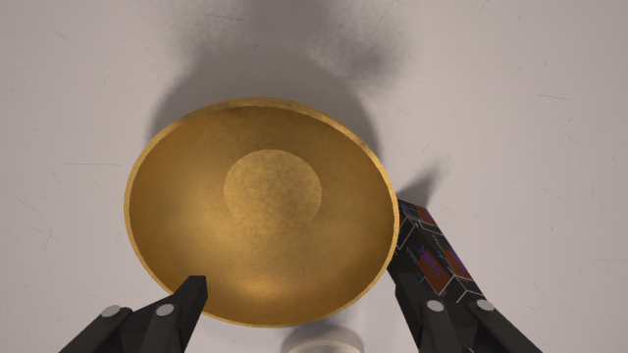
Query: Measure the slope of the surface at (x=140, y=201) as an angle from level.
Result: 81°
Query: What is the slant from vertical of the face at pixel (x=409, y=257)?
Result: 13°
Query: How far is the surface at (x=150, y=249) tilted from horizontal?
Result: 84°
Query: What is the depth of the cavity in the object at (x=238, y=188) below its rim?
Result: 5 cm
